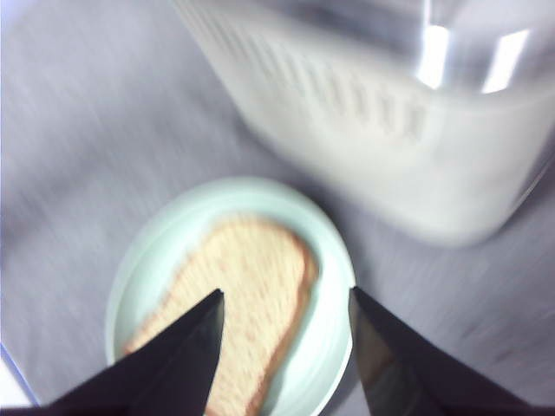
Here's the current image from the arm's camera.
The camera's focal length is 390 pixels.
[request] Could you tell me the side and height adjustment to line the gripper up with the plate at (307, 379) (centimetres)?
[reply] right: 1.6 / down: 14.5
[request] Distance, please: fingertips to the bread. [centimetres] Digits only.
[reply] 17.9
[request] Estimate depth: the plate. [centimetres] Digits only.
[reply] 28.1
